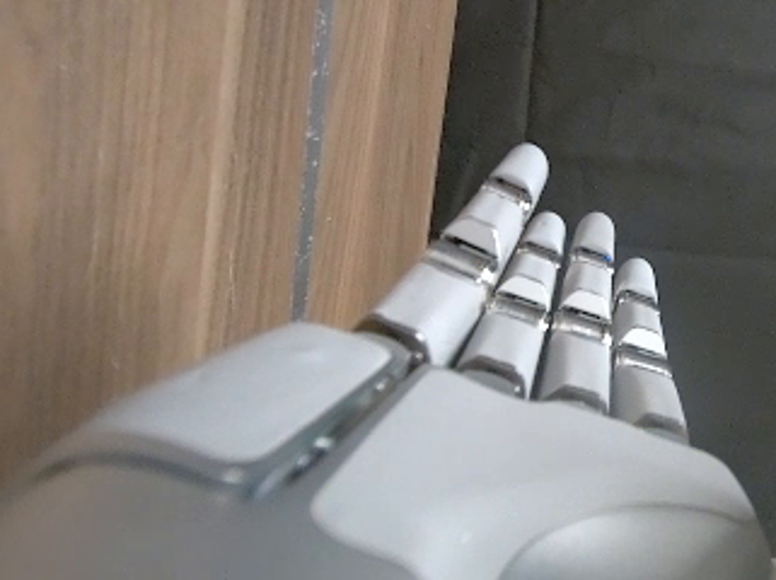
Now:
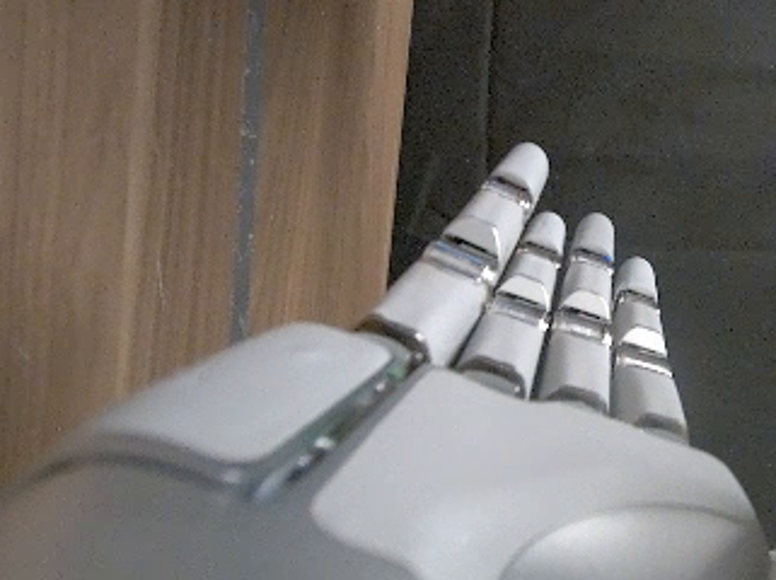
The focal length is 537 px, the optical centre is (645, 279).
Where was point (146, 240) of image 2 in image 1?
[222, 245]
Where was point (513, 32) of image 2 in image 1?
[556, 33]
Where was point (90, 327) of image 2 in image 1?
[171, 333]
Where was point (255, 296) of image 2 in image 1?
[311, 298]
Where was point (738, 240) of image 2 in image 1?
[772, 249]
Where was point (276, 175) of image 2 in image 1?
[334, 176]
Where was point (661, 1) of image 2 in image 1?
[704, 6]
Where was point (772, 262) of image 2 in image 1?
out of view
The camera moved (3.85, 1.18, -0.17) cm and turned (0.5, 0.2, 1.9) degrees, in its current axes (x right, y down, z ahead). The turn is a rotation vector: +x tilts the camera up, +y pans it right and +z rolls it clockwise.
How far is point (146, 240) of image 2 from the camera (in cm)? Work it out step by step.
In image 1: (222, 245)
Lens distortion: small
Corrected for the turn = (222, 245) rotated by (-0.5, -0.2, -1.9) degrees = (218, 264)
Parallax in x = 218 - 146 = 72 px
Pixels from centre = 218 - 645 = -427 px
Depth = (focal length * move right - pixels from centre * move ahead) / parallax = (537 * 3.85 - (-427) * (-0.17)) / 72 = (2067.45 - 72.59) / 72 = 1994.86 / 72 = 27.7 cm
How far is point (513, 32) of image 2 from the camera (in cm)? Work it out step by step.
In image 1: (556, 33)
Lens distortion: small, but non-square pixels can throw off triangulation
Depth ~ 60.0 cm
